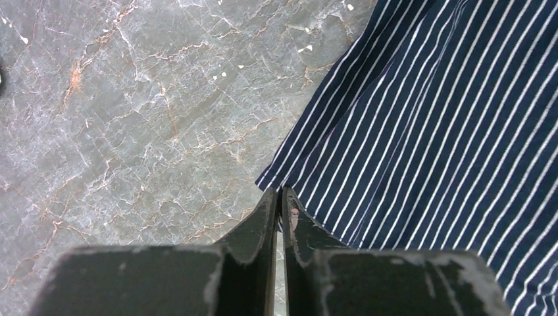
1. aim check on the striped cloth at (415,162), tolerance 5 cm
No
